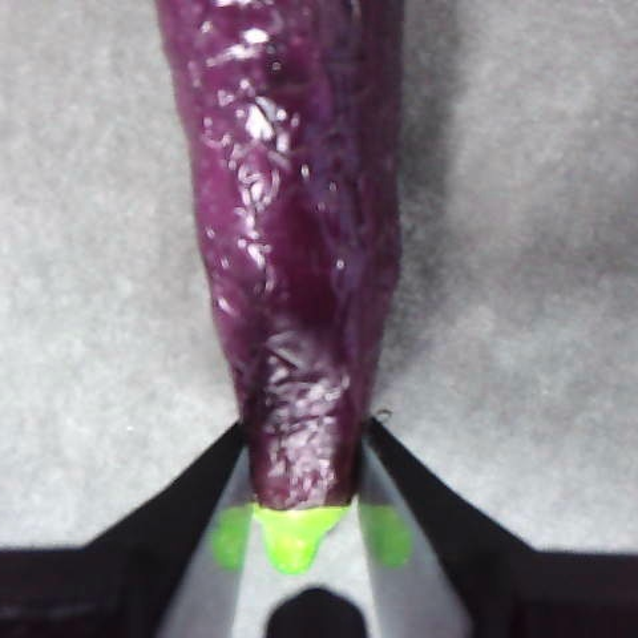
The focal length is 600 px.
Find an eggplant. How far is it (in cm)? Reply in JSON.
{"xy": [287, 93], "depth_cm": 8.3}
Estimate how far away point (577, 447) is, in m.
0.132
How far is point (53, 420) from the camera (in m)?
0.157
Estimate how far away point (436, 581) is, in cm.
7.8
